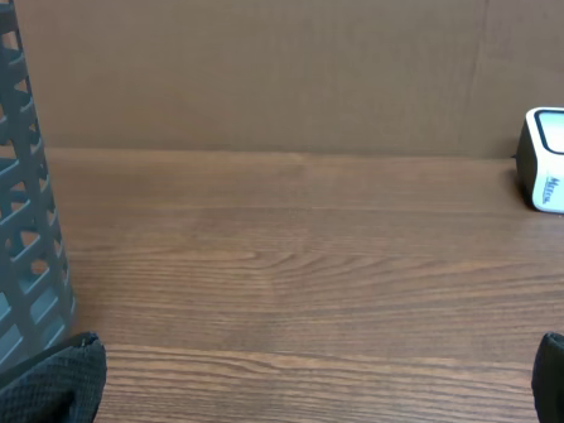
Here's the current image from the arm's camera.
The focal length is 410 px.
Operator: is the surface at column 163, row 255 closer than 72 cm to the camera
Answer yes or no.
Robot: yes
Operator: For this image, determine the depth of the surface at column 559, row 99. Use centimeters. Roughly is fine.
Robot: approx. 54 cm
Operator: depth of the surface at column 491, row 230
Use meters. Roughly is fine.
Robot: approx. 0.43 m
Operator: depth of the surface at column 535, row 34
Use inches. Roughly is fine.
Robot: approx. 20 in
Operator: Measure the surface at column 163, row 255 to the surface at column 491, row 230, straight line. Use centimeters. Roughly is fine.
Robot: approx. 35 cm
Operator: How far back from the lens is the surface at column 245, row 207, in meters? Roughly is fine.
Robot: approx. 0.49 m
